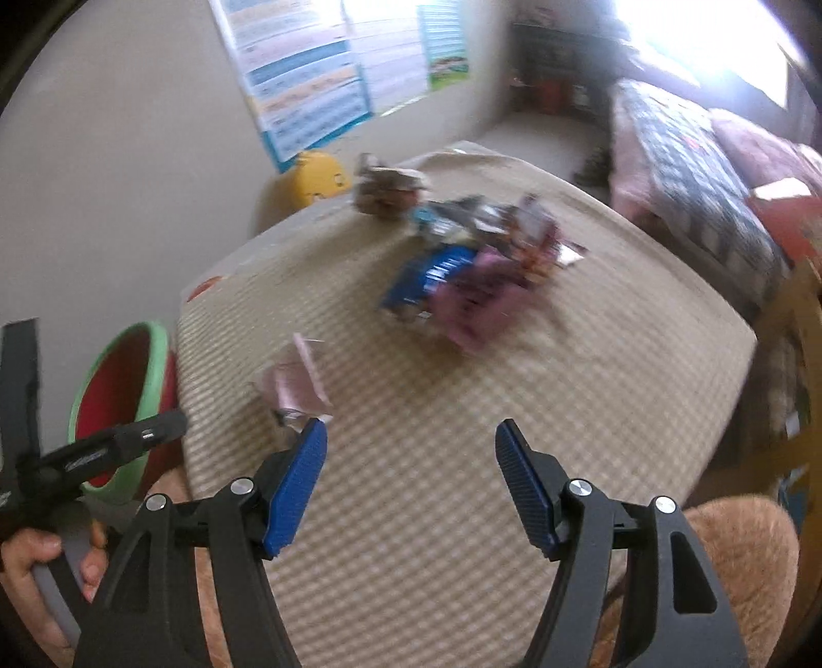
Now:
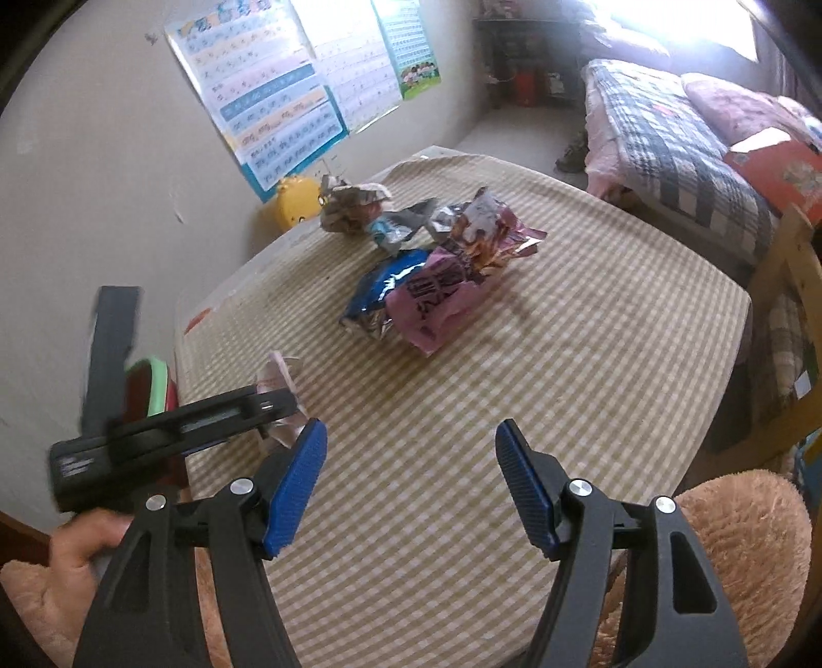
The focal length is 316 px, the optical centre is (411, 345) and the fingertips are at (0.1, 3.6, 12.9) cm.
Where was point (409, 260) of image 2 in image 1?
[450, 254]
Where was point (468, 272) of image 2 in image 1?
[519, 277]
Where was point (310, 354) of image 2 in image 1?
[334, 338]
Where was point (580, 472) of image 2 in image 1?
[603, 483]
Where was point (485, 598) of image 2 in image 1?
[508, 600]
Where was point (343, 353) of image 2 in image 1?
[372, 342]
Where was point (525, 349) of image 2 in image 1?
[559, 359]
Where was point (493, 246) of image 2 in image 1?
[538, 254]
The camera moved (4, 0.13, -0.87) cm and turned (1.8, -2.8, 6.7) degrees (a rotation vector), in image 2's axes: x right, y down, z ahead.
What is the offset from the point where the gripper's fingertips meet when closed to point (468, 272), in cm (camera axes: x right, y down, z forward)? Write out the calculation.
In image 1: (519, 277)
Lens distortion: small
Corrected for the turn = (519, 277) rotated by (-1.8, 2.8, -6.7) degrees = (527, 273)
Shift in x = 527 - 468 = 59 px
Pixels from centre = 527 - 411 = 116 px
Depth = (focal length · move right - pixels from centre · move ahead) / shift = (316 · 4 - 116 · (-0.87)) / 59 = (1264 - (-100.92)) / 59 = 1364.92 / 59 = 23.1 cm
Right of the camera ≈ 4.3 cm
Down from the camera ≈ -5.5 cm
From the fingertips = (right, down, depth) - fingertips = (4.3, -5.5, 23.1) - (0.1, 3.6, 12.9) = (4.2, -9.1, 10.2) cm
Would the fingertips close on that exact spot? no
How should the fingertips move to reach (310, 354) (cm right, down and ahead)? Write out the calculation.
In image 1: (334, 338)
Lens distortion: too large to triangulate
Depth by eye ≈ 28.7 cm
Right of the camera ≈ -9.6 cm
Down from the camera ≈ 0.8 cm
From the fingertips = (right, down, depth) - fingertips = (-9.6, 0.8, 28.7) - (0.1, 3.6, 12.9) = (-9.7, -2.8, 15.8) cm
Would the fingertips close on that exact spot? no
